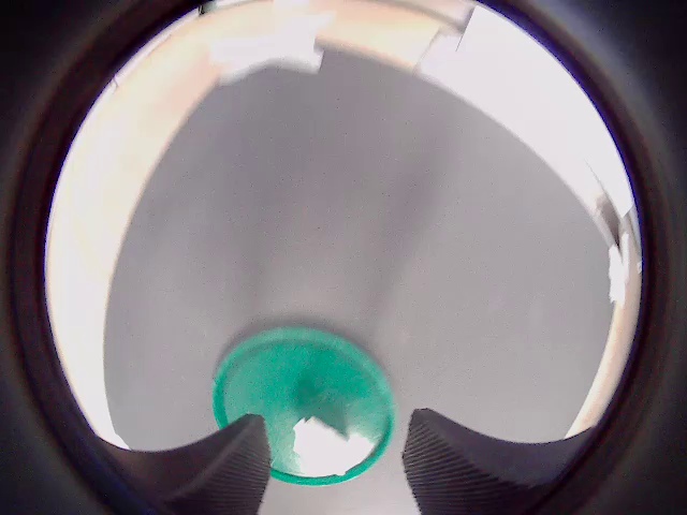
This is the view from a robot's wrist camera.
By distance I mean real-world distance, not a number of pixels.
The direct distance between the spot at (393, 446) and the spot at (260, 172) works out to 6.0 inches.
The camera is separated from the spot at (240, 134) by 5.4 inches.
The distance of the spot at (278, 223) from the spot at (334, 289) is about 1.5 inches.
